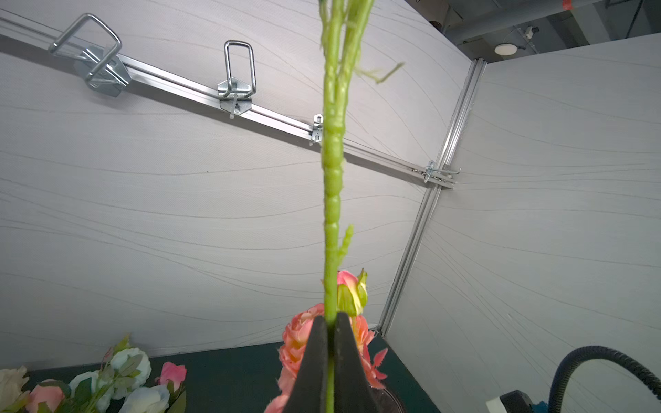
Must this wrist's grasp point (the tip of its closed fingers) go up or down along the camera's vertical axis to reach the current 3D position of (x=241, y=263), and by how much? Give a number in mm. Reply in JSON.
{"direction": "down", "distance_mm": 99}

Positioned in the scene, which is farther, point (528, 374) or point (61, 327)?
point (528, 374)

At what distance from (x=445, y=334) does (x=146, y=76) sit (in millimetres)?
919

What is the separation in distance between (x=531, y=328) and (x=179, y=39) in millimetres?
921

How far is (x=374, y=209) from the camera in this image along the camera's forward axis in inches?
28.37

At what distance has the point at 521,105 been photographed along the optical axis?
0.63 meters

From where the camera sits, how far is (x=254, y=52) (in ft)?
1.53

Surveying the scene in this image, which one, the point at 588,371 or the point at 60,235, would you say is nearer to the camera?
the point at 60,235

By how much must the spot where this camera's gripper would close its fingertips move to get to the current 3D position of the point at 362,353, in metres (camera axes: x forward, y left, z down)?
(0.045, -0.021, 0.037)

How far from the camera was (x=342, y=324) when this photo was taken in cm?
8.6

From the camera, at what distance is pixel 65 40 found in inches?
10.70

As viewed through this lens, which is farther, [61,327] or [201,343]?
[201,343]

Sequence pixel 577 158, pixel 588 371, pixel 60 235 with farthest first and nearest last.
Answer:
pixel 577 158 → pixel 588 371 → pixel 60 235

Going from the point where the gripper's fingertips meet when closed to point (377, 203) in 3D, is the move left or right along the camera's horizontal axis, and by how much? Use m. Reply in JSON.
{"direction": "right", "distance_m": 0.157}

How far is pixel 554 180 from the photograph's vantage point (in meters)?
0.54

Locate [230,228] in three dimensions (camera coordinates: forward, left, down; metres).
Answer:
(0.547, 0.228, 0.063)

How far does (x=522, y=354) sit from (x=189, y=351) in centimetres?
80.1

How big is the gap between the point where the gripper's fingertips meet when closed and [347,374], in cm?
3.2

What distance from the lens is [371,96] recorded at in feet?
2.00

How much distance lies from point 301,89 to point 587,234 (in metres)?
0.68

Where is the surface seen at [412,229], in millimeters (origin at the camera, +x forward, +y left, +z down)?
(822, -303, 96)

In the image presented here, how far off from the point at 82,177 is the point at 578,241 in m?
0.98

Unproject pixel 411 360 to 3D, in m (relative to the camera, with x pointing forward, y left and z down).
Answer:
(0.771, -0.282, 0.500)

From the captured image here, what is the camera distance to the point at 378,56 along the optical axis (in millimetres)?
588

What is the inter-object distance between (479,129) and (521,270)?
39.3 centimetres

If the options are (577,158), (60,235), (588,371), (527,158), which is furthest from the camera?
(527,158)

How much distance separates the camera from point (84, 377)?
402mm
